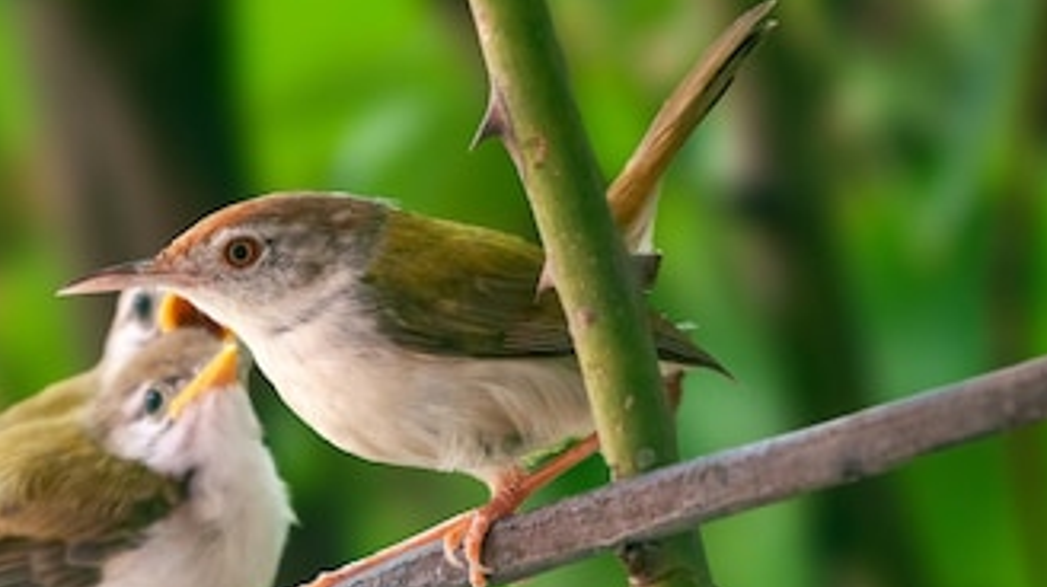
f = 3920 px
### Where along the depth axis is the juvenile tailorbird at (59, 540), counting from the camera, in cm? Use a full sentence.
Seen from the camera, the juvenile tailorbird at (59, 540) lies at a depth of 52 centimetres.

